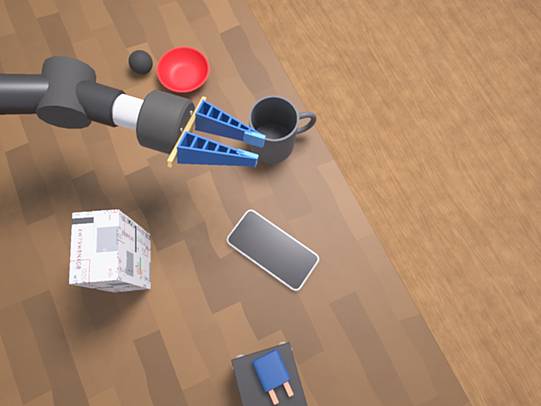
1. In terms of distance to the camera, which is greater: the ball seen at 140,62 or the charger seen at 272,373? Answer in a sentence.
Between the charger seen at 272,373 and the ball seen at 140,62, the one that lies farther from the camera is the ball.
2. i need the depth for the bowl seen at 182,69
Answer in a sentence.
The z-distance from the camera to the bowl seen at 182,69 is 0.763 m.
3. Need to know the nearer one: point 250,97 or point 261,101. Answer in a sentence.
Depth-wise, of point 250,97 and point 261,101, the nearer is point 261,101.
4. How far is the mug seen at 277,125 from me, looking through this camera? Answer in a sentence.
The z-distance from the camera to the mug seen at 277,125 is 0.737 m.
